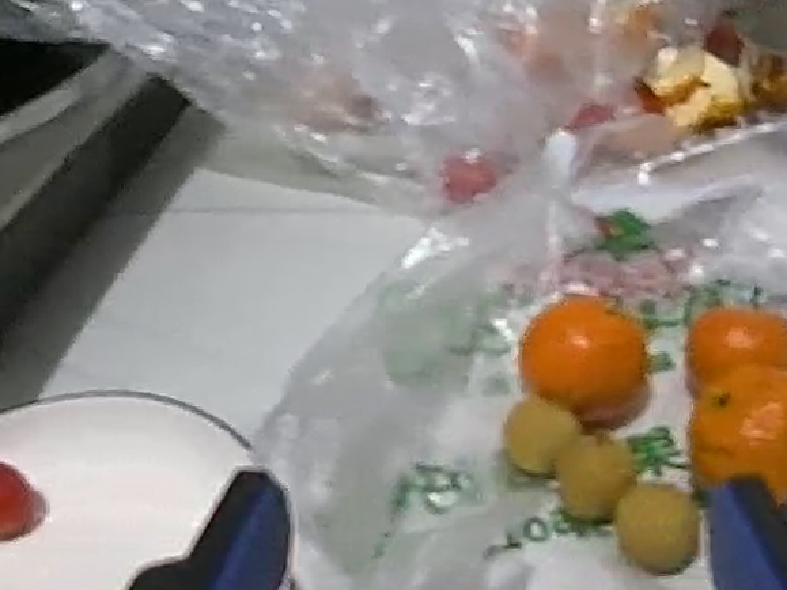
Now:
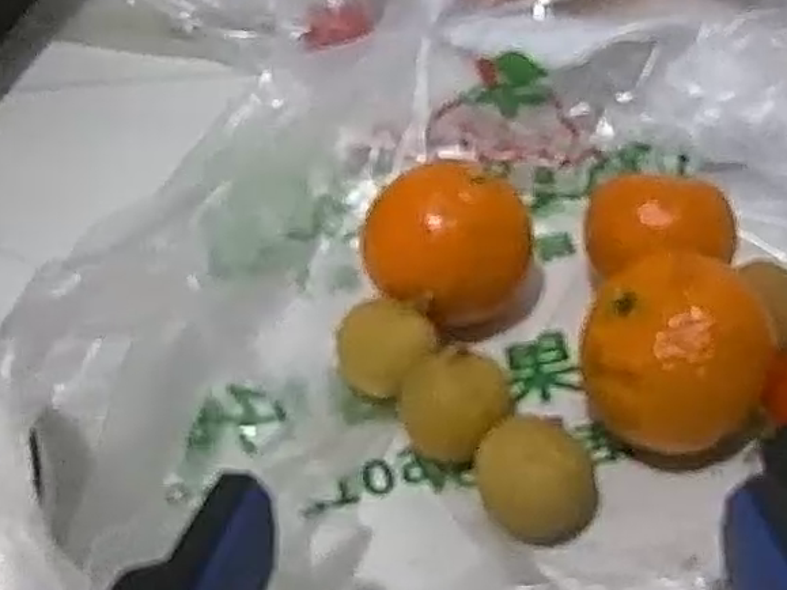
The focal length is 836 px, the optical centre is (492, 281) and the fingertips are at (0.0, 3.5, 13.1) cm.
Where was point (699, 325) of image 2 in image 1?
[775, 413]
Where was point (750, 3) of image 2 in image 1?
out of view
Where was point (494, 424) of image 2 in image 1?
[628, 488]
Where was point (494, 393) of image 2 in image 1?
[627, 466]
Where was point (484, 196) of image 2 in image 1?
[616, 323]
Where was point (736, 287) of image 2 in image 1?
out of view
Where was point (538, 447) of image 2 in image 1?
[662, 504]
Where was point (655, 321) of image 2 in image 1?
[744, 412]
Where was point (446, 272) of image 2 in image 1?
[590, 380]
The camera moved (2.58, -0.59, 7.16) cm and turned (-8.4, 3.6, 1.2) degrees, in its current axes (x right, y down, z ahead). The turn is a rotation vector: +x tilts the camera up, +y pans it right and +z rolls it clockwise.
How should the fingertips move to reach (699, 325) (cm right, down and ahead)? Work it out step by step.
Same point in image 1: (775, 413)
Lens distortion: too large to triangulate
Estimated depth ≈ 17.1 cm
Right of the camera = (x - centre x) · depth / focal length = (699 - 492) · 17.1 / 836 = 4.2 cm
Down from the camera = (y - centre y) · depth / focal length = (325 - 281) · 17.1 / 836 = 0.9 cm
Offset = (right, down, depth) - fingertips = (4.2, 0.9, 17.1) - (0.0, 3.5, 13.1) = (4.2, -2.6, 4.0) cm
Between the fingers? no
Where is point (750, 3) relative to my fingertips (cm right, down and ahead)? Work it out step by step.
Same point in image 1: out of view, so can't triangulate
Estimated depth ≈ 24.3 cm
Right of the camera ≈ 8.1 cm
Down from the camera ≈ -8.7 cm
Offset = (right, down, depth) - fingertips = (8.1, -8.7, 24.3) - (0.0, 3.5, 13.1) = (8.1, -12.2, 11.2) cm
Between the fingers? no
